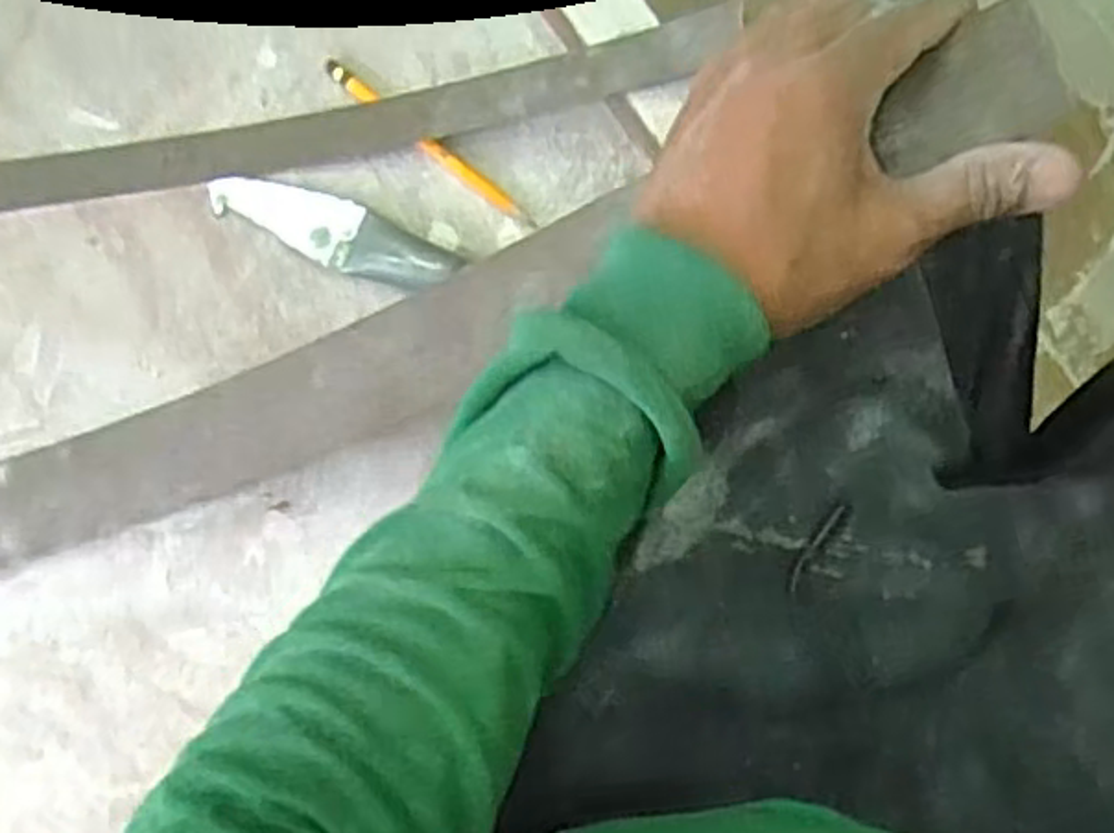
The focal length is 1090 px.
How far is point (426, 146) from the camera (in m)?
0.573
